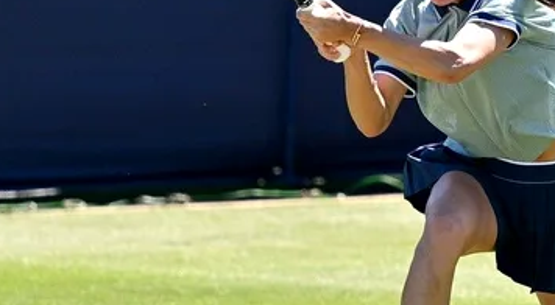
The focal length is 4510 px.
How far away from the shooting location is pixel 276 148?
3057 cm

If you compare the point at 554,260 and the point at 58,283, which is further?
the point at 58,283

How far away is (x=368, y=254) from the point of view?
23.6 meters

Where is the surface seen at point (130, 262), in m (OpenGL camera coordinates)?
(-0.75, -0.56, -22.96)

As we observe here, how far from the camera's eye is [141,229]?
25990 millimetres

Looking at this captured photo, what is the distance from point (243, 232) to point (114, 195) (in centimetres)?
371

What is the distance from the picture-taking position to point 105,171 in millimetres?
29561

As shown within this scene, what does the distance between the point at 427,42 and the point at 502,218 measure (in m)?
0.88

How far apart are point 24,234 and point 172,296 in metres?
5.40

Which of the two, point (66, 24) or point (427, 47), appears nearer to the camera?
point (427, 47)

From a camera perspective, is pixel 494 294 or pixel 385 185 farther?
pixel 385 185

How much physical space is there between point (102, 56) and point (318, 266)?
6.93 metres

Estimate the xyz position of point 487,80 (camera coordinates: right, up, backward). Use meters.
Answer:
(0.60, 0.21, -12.82)

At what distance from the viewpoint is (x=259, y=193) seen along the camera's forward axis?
29.6 meters

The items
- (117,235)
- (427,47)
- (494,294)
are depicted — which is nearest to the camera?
(427,47)

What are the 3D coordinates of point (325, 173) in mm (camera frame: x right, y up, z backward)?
(326, -144, -30890)

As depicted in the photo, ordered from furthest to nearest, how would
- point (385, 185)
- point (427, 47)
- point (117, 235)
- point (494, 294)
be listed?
1. point (385, 185)
2. point (117, 235)
3. point (494, 294)
4. point (427, 47)

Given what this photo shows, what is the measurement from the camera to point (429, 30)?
1306 centimetres

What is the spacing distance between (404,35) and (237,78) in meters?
17.6

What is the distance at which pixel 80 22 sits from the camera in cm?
2900

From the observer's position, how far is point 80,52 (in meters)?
29.1

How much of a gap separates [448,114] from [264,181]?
57.2 feet

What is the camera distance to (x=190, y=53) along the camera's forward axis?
2977 cm
